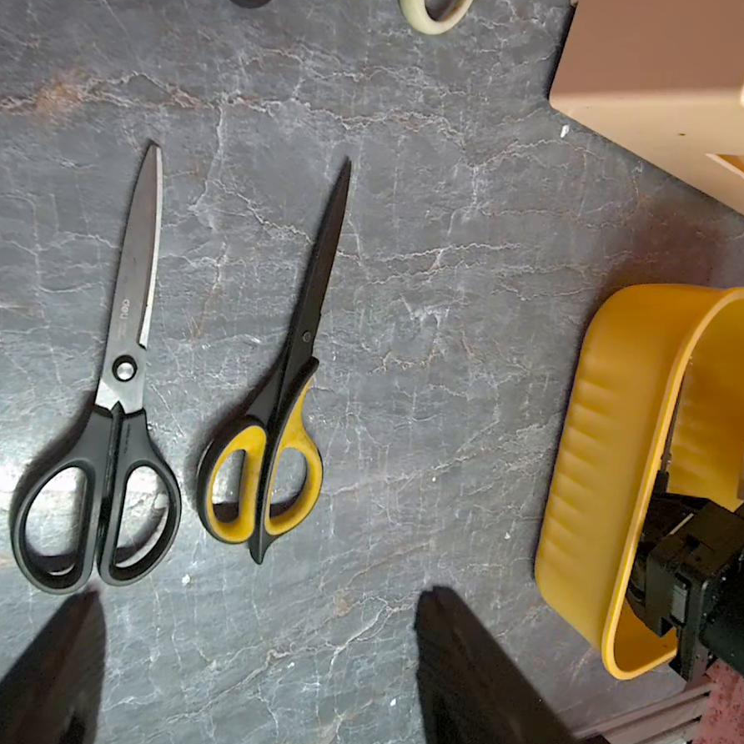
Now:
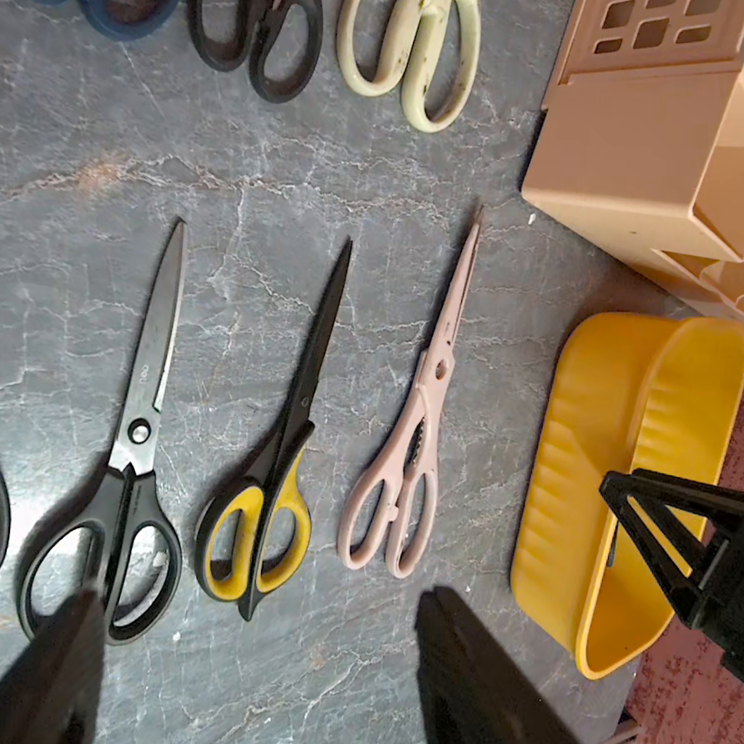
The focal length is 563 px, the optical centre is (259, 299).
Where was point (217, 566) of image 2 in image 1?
[222, 508]
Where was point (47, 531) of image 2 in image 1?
[36, 472]
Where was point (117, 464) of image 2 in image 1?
[104, 402]
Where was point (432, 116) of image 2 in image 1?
[436, 15]
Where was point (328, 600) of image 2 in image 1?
[349, 546]
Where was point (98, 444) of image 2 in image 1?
[83, 382]
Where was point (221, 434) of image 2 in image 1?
[217, 373]
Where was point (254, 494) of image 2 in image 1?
[256, 433]
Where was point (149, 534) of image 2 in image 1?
[146, 474]
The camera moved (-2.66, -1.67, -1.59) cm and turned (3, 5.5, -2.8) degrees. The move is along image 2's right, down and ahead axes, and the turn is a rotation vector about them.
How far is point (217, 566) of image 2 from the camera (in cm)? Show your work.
In image 1: (222, 508)
Lens distortion: small, but non-square pixels can throw off triangulation
Depth by eye ≈ 27.4 cm
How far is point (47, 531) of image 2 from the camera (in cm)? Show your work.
In image 1: (36, 472)
Lens distortion: small, but non-square pixels can throw off triangulation
Depth by eye ≈ 22.5 cm
